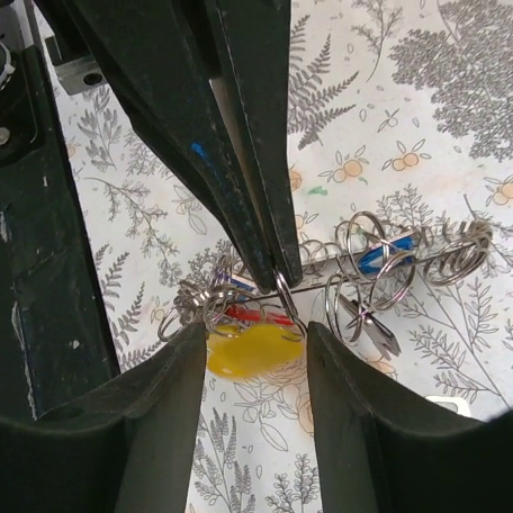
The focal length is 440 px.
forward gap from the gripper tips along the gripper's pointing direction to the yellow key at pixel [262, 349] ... 18 millimeters.
